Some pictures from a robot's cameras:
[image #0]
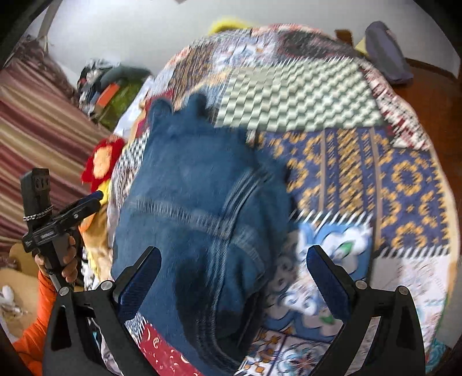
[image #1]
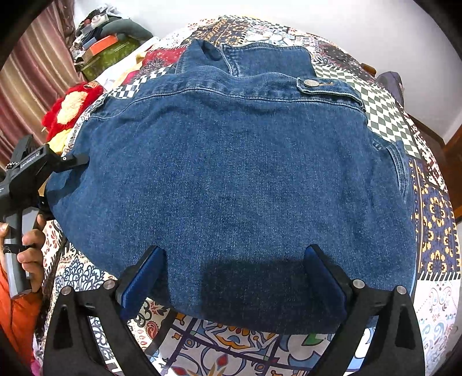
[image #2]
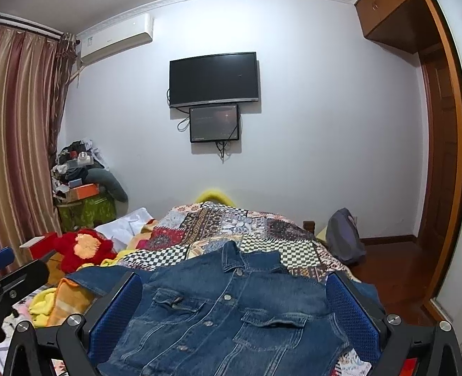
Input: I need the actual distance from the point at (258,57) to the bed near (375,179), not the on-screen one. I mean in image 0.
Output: About 36.4 centimetres
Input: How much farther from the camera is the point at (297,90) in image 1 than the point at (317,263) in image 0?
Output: 5.7 centimetres
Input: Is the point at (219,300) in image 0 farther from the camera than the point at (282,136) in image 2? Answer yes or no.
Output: No
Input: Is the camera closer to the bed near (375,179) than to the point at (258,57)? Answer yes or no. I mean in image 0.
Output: Yes
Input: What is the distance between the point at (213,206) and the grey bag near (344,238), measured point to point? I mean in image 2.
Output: About 112.8 centimetres
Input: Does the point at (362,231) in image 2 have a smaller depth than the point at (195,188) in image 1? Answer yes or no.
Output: No
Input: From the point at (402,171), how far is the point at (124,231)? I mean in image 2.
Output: About 235.8 centimetres
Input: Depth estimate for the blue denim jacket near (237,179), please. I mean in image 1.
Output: About 12.2 centimetres
